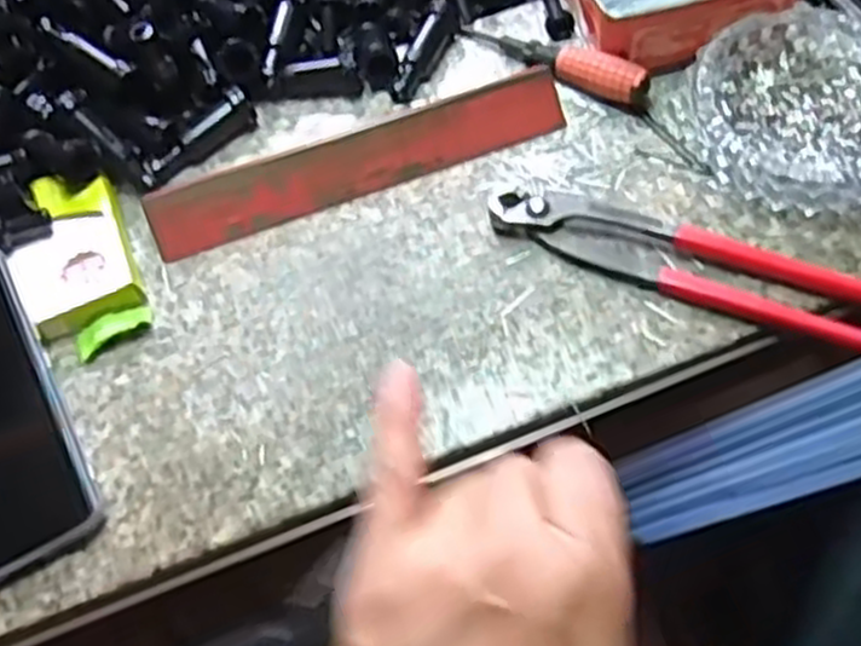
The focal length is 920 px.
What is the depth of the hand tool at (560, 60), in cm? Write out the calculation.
Opposite edges: (462, 29), (646, 99)
Actual span across the line of sight ≈ 11.3 cm
Span in pixels = sqrt((646 - 462)^2 + (99 - 29)^2) = 197 px
Distance from the camera = focal length * actual span / span in pixels = 920 * 11.3 / 197 = 52.8 cm
